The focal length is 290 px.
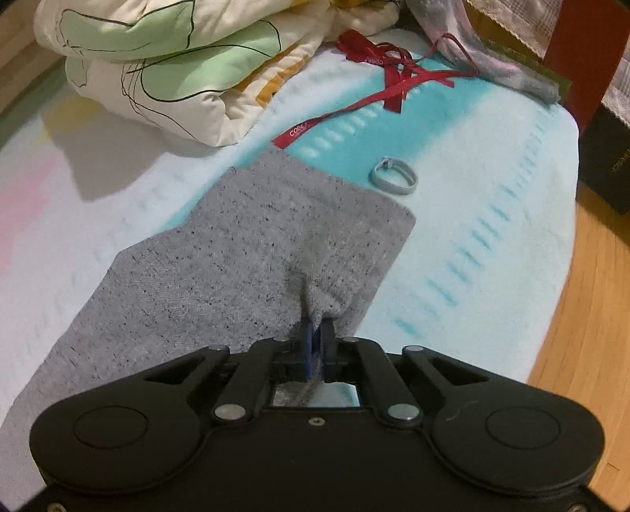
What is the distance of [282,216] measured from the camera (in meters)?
0.192

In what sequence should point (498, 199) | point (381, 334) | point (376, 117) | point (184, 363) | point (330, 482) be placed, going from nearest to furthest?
point (330, 482) < point (184, 363) < point (381, 334) < point (498, 199) < point (376, 117)

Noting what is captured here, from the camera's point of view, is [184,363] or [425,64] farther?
[425,64]

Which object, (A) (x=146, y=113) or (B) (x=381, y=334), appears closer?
(B) (x=381, y=334)

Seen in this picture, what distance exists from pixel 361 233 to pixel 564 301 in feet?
0.538

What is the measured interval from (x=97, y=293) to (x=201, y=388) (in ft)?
0.565

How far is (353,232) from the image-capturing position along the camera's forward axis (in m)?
0.184

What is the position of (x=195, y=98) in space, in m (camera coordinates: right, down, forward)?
(-0.099, -0.131, 0.188)

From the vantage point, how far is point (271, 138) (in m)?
0.233

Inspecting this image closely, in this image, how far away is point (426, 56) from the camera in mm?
284

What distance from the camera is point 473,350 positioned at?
153mm

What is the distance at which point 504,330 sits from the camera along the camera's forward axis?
157 mm

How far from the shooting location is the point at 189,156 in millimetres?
231

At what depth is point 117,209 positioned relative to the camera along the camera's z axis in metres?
0.213

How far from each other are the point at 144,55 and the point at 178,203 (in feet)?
0.411

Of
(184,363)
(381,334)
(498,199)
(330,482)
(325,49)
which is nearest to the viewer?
(330,482)

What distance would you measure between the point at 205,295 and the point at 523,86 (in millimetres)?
431

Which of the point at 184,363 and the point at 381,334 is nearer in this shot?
the point at 184,363

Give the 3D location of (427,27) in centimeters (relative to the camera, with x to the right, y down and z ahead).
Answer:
(13.2, -29.7, 26.0)

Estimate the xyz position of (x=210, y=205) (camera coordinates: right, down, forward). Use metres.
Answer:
(-0.080, -0.043, 0.199)

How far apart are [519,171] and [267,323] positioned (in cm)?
24.6

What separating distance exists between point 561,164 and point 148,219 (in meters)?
0.397

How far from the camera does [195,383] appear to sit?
0.219ft
